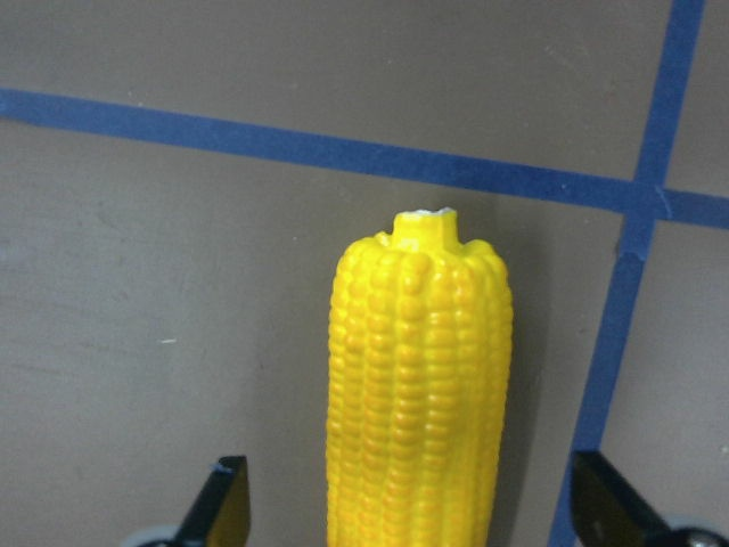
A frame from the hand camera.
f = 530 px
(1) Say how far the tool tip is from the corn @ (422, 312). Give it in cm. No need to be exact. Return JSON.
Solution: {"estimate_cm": 6}
